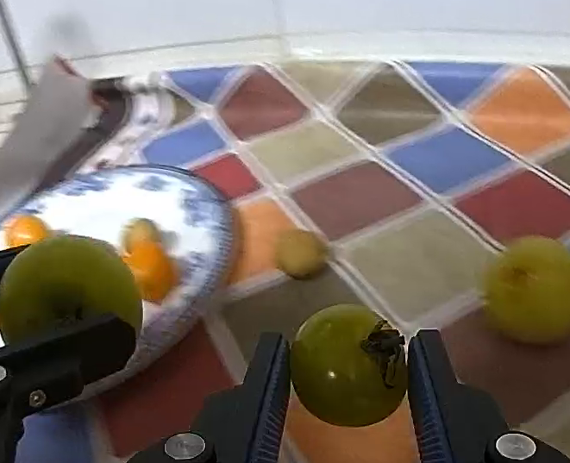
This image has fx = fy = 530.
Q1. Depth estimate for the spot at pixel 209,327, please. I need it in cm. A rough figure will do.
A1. 28 cm

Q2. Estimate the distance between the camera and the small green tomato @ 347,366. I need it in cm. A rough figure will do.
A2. 11 cm

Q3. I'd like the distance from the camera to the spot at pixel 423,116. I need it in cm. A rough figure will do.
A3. 40 cm

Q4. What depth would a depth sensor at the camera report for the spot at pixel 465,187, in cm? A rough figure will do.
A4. 33 cm

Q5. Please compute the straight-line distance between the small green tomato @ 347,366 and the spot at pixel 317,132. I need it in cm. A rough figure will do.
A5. 32 cm

